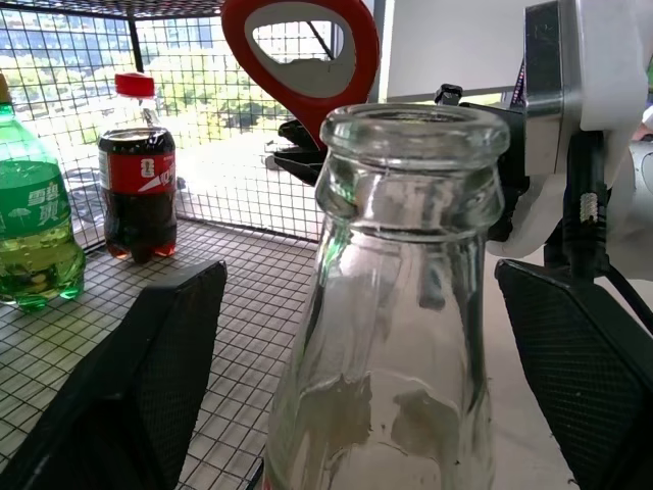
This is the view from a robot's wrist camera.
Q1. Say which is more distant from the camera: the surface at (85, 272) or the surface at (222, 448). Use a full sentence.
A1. Of the surface at (85, 272) and the surface at (222, 448), the one farther from the camera is the surface at (85, 272).

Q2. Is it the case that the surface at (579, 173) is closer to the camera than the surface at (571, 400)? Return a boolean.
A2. false

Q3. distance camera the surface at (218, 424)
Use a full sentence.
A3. Looking through the camera, the surface at (218, 424) is about 21.1 centimetres away.

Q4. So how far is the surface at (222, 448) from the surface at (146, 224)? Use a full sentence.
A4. The actual distance between the surface at (222, 448) and the surface at (146, 224) is close to 21.8 centimetres.

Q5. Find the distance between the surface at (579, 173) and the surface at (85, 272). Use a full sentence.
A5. Going straight from the surface at (579, 173) to the surface at (85, 272) covers 37.1 centimetres.

